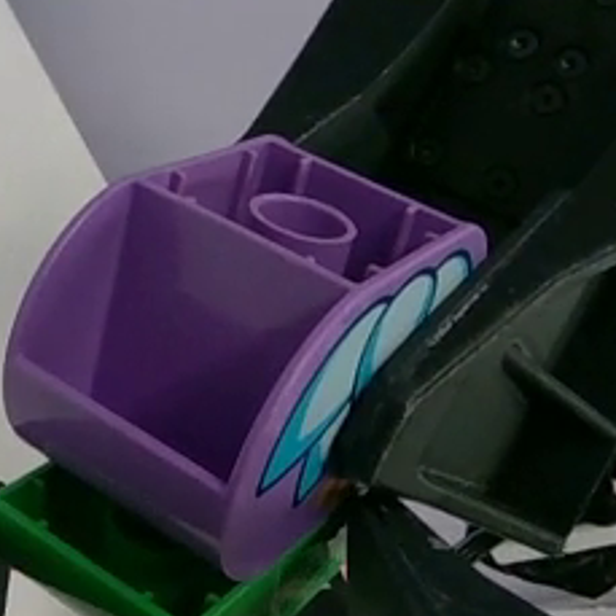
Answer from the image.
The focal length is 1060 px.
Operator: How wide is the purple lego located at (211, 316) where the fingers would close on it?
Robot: That'd be about 0.036 m.
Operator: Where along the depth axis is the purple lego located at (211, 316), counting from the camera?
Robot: About 0.116 m.
